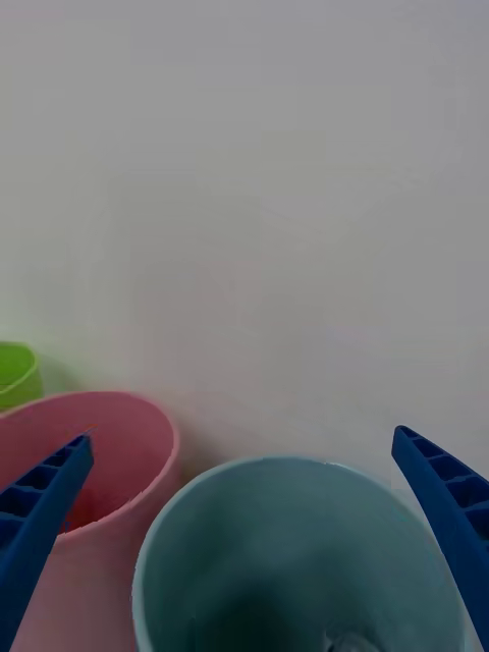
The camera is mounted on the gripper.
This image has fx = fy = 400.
Of the surface at [96, 616] and the surface at [430, 157], the lower depth value goes to the surface at [430, 157].
The surface at [425, 399] lies at roughly 24.9 cm from the camera.
Of the surface at [447, 431] and the surface at [195, 383], the camera is farther from the surface at [195, 383].
The surface at [414, 283] has a depth from the camera of 23.5 cm.
The camera is separated from the surface at [119, 200] by 33.7 cm.
